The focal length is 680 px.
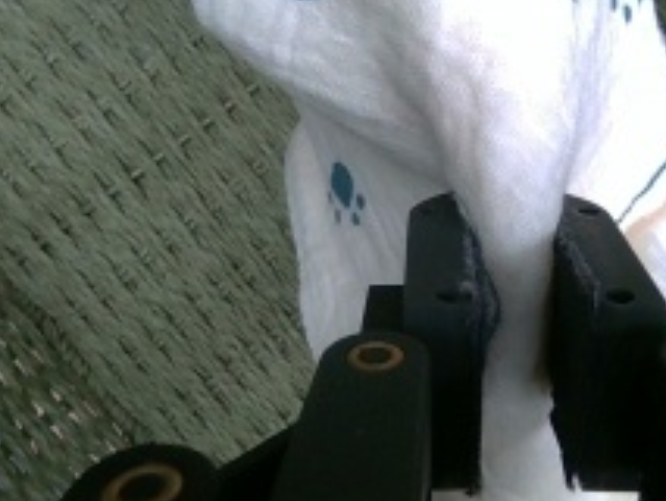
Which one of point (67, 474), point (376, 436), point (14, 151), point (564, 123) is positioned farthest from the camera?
point (14, 151)

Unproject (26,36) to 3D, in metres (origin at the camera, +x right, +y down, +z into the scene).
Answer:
(-0.106, -0.076, 0.251)

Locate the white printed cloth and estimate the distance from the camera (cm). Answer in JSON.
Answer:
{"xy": [470, 67], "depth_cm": 8.6}

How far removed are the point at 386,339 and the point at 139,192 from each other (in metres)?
0.20

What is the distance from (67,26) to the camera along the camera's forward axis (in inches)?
9.81

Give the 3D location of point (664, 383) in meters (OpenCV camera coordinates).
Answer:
(0.035, 0.014, 0.068)

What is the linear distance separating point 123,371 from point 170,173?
2.96 inches

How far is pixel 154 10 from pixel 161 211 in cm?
7.0

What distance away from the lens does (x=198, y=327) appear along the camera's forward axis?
0.858 feet

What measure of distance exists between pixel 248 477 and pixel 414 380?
0.72 inches

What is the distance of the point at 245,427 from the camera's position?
0.27 metres

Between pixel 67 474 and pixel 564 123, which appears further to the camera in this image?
pixel 67 474

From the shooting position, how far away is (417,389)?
0.07 m

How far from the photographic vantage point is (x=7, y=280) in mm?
264

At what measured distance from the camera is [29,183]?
0.26 metres

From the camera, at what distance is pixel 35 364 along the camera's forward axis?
252mm

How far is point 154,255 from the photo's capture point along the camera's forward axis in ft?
0.85

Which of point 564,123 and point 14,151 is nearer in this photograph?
point 564,123
